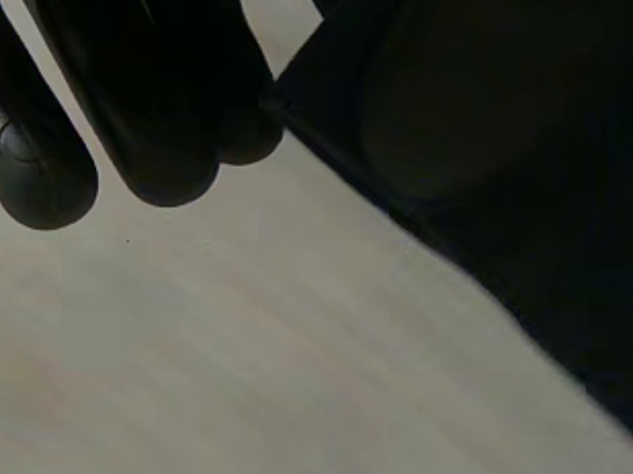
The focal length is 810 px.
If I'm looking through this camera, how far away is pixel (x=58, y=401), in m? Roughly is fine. 0.51
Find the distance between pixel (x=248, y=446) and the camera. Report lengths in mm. 513
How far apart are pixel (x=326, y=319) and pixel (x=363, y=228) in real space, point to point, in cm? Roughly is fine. 7
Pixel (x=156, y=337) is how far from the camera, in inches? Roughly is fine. 20
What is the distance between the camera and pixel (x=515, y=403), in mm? 535
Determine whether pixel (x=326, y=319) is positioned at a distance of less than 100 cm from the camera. Yes
